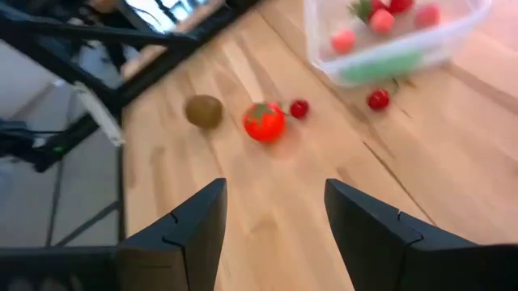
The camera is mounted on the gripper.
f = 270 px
Which is more near to the fingers, the red tomato seen at (x=263, y=118) or the brown kiwi?
(1) the brown kiwi (2) the red tomato
=> 2
How far in the gripper's pointing direction does the red cherry seen at (x=378, y=100) lie beyond the fingertips?
(1) 203 mm (2) 134 mm (3) 468 mm (4) 309 mm
=> 1
Sideways distance, fingertips to the red cherry seen at (x=378, y=100)?
(1) left 126 mm (2) right 126 mm
=> 2
